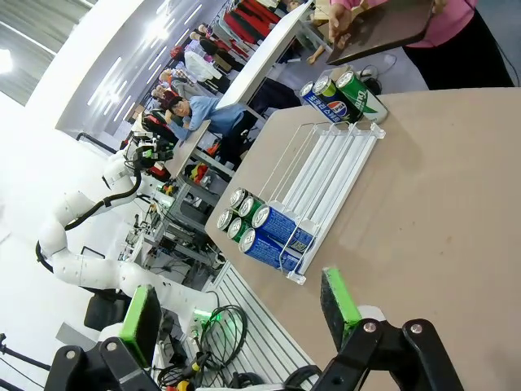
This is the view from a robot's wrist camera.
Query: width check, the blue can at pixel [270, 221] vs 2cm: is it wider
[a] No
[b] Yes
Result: [b]
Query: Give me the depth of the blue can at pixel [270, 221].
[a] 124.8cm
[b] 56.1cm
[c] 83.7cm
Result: [b]
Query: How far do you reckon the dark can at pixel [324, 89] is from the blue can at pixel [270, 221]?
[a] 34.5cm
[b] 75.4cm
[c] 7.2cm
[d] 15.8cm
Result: [a]
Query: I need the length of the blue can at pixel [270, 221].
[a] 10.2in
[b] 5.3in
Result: [b]
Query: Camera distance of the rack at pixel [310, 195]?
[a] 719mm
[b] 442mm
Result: [a]
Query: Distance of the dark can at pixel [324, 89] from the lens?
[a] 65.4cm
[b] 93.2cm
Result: [a]
